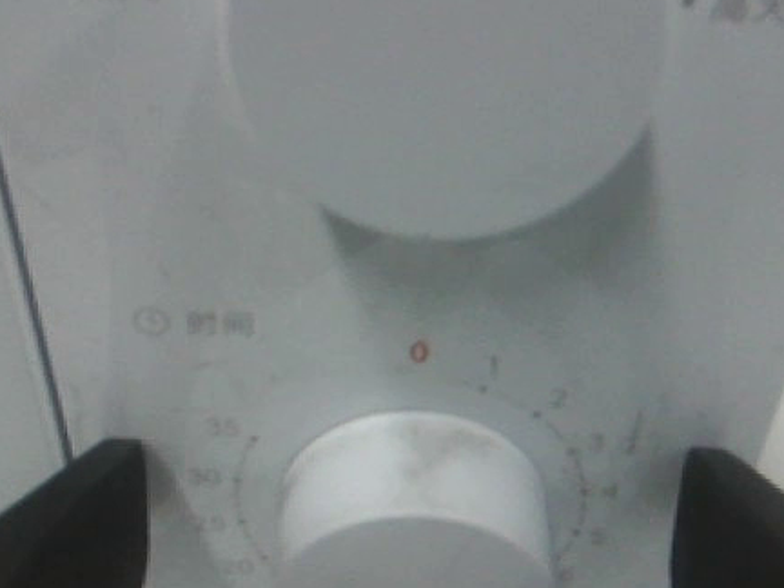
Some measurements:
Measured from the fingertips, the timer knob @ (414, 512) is 1.4 centimetres away.
